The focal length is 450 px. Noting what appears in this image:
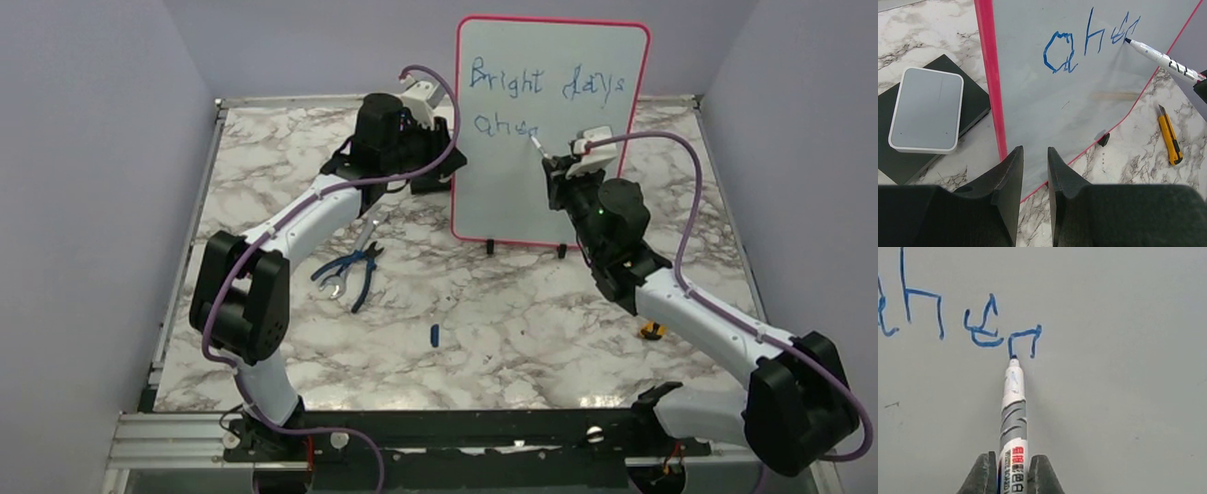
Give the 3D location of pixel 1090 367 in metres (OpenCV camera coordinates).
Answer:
(0.021, -0.001, 0.197)

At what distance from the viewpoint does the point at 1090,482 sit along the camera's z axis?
0.215m

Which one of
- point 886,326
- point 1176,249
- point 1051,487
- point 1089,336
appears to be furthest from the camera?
point 886,326

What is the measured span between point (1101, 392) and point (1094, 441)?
24 mm

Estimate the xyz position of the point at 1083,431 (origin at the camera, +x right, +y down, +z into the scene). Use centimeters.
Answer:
(1.9, 2.8, 20.7)

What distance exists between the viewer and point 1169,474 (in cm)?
20.1

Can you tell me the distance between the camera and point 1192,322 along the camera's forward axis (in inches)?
7.04

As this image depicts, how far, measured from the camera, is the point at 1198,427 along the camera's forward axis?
0.190 metres

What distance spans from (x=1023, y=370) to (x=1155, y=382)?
59 mm

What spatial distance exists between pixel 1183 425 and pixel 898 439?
14.9 cm

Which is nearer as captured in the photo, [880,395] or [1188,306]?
[1188,306]

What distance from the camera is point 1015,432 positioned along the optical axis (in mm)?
156

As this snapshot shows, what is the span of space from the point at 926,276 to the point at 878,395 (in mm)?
72

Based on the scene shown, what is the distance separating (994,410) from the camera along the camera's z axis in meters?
0.219

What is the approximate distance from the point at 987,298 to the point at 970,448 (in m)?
0.078

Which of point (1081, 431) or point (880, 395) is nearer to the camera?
point (1081, 431)

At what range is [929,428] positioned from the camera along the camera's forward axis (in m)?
0.235

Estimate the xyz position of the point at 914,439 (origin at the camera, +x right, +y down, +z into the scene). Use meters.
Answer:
(-0.069, 0.037, 0.240)

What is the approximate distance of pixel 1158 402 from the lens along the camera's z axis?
19.3 cm

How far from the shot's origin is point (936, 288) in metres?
0.209

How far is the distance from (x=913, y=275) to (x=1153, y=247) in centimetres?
10.7

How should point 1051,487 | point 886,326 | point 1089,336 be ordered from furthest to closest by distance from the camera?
point 886,326 > point 1089,336 > point 1051,487

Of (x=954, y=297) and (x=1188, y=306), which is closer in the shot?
(x=1188, y=306)
